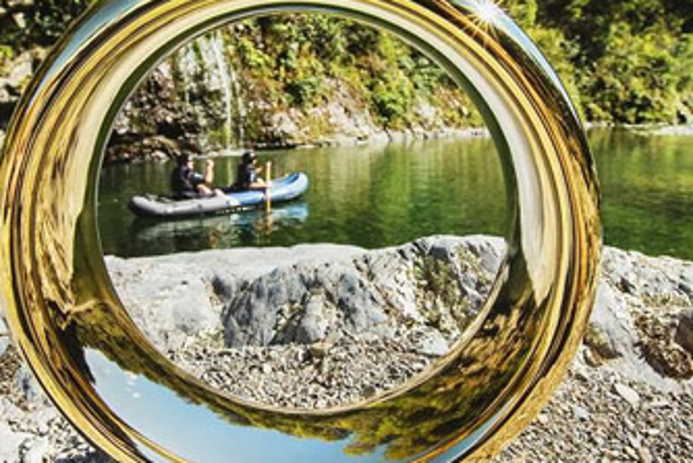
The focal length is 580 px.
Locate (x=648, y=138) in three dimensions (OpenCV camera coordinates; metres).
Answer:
(13.43, -4.24, 25.99)

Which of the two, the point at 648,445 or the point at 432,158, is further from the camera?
the point at 432,158

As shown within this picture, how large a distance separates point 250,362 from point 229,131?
17.0 metres

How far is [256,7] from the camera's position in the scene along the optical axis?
1685mm

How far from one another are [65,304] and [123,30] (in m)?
0.95

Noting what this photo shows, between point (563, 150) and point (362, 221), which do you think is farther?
point (362, 221)

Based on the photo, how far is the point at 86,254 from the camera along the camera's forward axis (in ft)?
6.83

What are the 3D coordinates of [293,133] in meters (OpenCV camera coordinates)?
(-1.91, -3.52, 20.32)

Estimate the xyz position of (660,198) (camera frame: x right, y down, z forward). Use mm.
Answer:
(6673, -749, 12518)

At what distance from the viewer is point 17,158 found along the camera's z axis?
1.64m

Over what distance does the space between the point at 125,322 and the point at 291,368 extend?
3.27 ft

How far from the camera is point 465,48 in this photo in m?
1.63

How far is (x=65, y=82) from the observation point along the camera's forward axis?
5.24 feet

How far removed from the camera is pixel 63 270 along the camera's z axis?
77.1 inches

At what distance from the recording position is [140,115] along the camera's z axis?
1685 centimetres

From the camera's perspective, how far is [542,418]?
2502mm

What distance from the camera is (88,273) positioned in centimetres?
207

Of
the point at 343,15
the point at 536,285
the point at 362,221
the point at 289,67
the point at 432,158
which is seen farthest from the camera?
the point at 289,67

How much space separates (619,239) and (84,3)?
1626 centimetres

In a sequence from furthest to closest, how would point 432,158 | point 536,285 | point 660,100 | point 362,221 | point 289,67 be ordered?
1. point 660,100
2. point 289,67
3. point 432,158
4. point 362,221
5. point 536,285

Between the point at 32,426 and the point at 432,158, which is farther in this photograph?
the point at 432,158

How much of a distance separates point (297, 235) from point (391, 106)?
15508mm

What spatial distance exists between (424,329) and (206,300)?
130 centimetres
